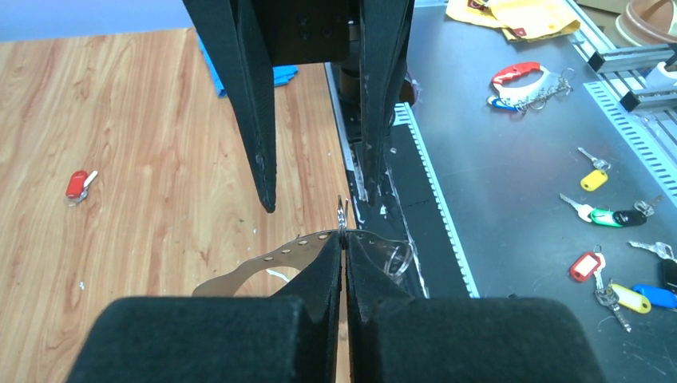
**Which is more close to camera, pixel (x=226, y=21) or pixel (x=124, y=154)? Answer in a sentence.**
Pixel (x=226, y=21) is closer.

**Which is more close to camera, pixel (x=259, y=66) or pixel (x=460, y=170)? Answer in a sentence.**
Pixel (x=259, y=66) is closer.

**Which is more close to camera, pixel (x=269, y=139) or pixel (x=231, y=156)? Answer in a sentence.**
Pixel (x=269, y=139) is closer.

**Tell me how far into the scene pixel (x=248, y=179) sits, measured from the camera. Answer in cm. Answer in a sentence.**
Its depth is about 50.9 centimeters.

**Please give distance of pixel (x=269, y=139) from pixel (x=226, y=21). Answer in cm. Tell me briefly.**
Straight line: 4.5 centimeters.

